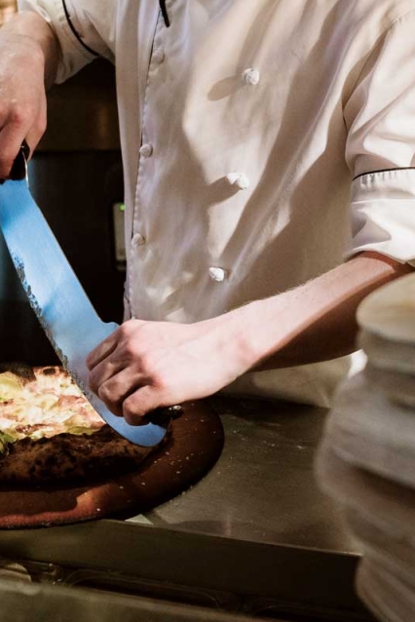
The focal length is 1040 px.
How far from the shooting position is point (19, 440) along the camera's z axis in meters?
1.46

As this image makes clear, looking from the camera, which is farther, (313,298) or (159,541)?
(313,298)

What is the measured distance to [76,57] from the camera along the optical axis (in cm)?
232

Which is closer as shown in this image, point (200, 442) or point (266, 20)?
point (200, 442)

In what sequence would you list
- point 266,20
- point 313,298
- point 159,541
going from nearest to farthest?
point 159,541
point 313,298
point 266,20

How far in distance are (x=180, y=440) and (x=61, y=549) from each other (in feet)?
0.95

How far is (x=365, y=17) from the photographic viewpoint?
5.65 ft

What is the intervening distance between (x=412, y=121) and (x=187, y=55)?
1.81ft

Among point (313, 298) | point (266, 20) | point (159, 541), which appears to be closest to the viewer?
point (159, 541)

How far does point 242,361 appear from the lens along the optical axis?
1.42 meters

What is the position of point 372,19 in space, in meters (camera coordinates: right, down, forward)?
(0.28, -0.48, 1.71)

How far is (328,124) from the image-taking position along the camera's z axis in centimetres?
179

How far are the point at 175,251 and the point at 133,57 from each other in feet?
1.45

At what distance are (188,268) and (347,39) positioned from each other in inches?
21.8

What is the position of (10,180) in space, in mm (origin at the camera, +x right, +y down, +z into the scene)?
(-328, -217, 1734)

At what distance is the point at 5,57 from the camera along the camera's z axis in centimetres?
203

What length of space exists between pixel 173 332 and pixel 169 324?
0.01m

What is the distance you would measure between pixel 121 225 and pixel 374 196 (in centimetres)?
191

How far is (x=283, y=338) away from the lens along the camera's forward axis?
145 cm

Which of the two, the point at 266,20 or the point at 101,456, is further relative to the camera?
the point at 266,20

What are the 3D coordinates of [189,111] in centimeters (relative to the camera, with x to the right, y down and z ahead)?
(-3, -37, 195)

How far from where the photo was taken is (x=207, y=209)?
77.6 inches

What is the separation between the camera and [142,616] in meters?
0.64
